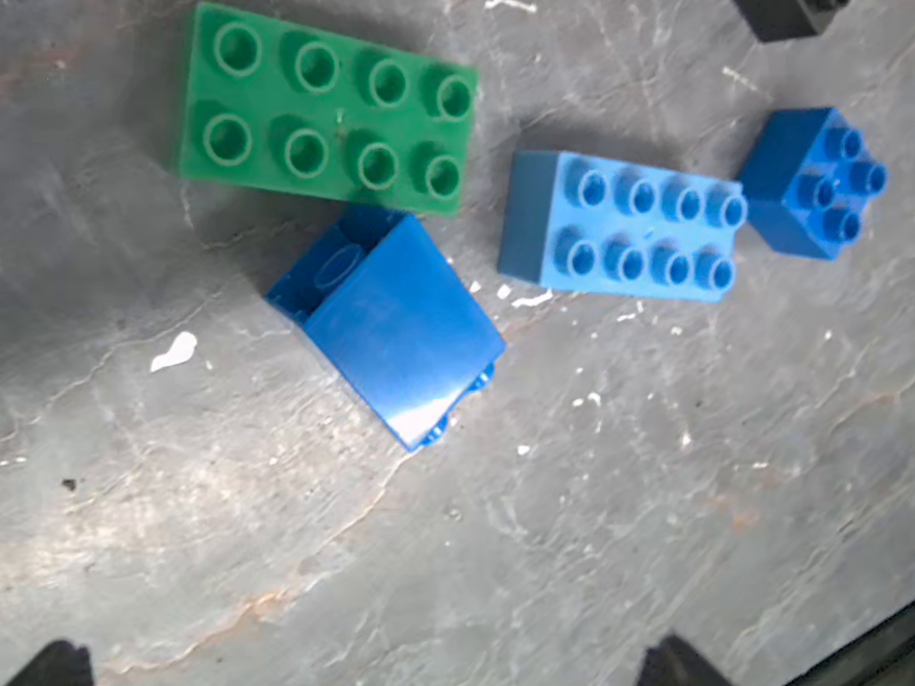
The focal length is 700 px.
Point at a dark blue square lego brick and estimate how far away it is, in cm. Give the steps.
Position in the image: (815, 176)
Edges: (752, 150), (865, 213)
Apparent span = sqrt((865 - 752)^2 + (213 - 150)^2) = 129 px
True span ≈ 3.9 cm
Distance = focal length * true span / apparent span = 700 * 3.9 / 129 = 21.2 cm
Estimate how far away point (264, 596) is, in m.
0.178
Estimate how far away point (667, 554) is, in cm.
23.3
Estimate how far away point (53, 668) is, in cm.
8.6
